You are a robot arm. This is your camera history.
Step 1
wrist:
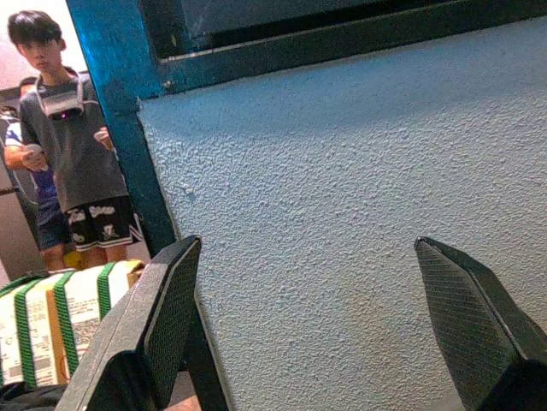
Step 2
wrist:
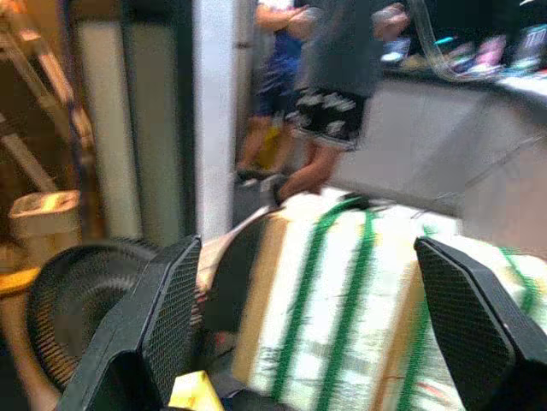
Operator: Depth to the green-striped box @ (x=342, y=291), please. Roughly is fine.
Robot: Approximately 28 cm
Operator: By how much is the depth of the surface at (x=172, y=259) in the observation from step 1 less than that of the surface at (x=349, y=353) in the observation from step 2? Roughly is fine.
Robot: 19 cm
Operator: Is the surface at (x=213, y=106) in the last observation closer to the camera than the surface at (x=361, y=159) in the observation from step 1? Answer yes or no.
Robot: No
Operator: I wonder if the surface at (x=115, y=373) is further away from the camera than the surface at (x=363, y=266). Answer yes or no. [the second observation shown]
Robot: No
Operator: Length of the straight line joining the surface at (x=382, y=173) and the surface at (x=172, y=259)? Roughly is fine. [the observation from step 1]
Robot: Approximately 22 cm
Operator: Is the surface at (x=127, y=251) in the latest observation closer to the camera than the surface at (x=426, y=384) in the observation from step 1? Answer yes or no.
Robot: No
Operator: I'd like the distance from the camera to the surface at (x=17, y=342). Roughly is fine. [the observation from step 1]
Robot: Approximately 47 cm
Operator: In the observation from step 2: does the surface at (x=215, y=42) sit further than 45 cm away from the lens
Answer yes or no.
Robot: Yes
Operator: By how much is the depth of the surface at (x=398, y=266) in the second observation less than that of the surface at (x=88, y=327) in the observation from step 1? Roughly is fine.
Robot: 21 cm
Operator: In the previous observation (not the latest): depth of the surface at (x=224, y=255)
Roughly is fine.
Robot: Approximately 28 cm
